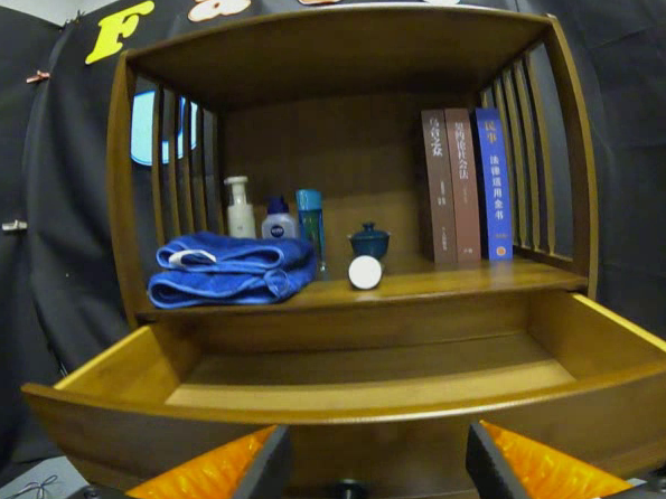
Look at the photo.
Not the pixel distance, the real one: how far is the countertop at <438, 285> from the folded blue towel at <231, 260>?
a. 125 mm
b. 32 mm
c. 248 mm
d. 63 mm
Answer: c
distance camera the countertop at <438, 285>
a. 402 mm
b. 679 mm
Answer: a
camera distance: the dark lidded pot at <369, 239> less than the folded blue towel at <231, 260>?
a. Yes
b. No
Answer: b
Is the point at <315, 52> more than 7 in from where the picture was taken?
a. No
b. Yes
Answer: b
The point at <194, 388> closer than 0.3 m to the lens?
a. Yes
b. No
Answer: b
